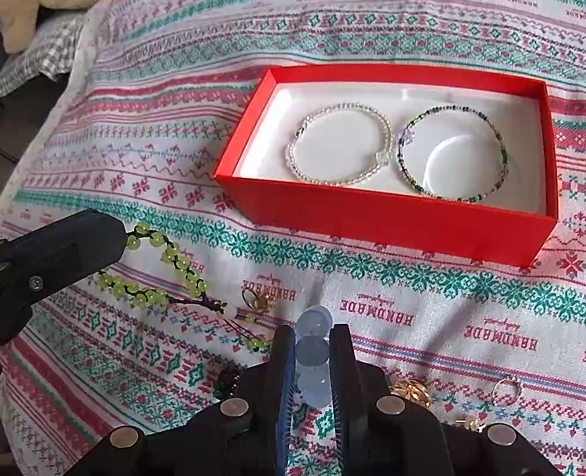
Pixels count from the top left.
What distance is the spot at pixel (519, 1) from the camera at? 240 millimeters
Report the depth value at the spot at pixel (352, 307). 198 millimeters
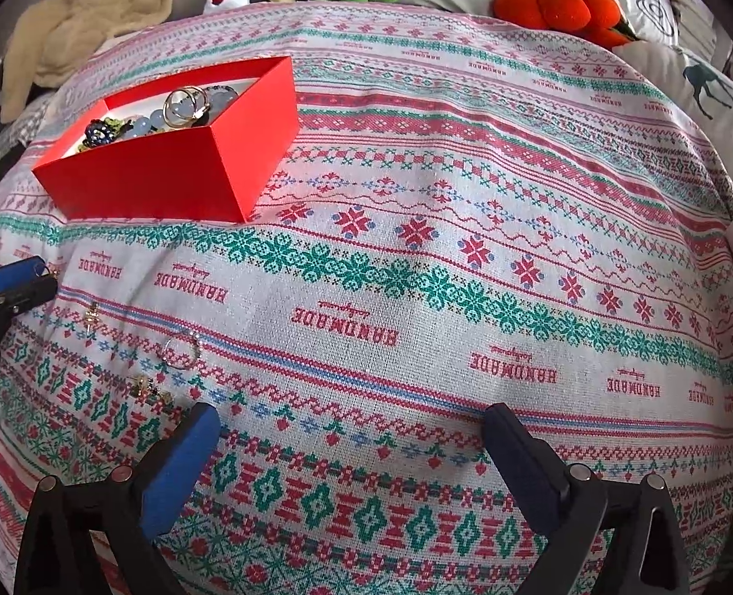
What distance is the spot at pixel (378, 476) from the camera at? 95 millimeters
Report the depth value at the spot at pixel (363, 167). 166 millimeters
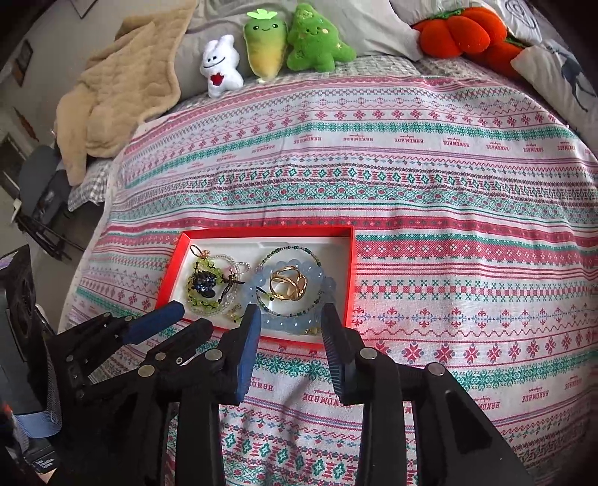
What distance is the spot at pixel (140, 333) from the camera at? 149 millimeters
Report the depth value at the spot at pixel (414, 296). 182 millimeters
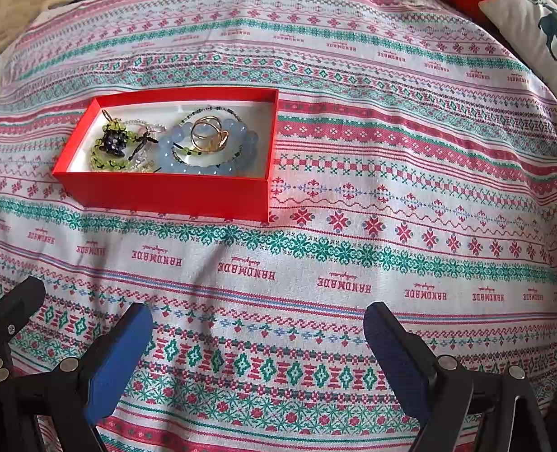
What distance is the spot at pixel (286, 226) from the camera at? 210 millimeters
Report the depth value at the spot at pixel (357, 214). 217 millimeters
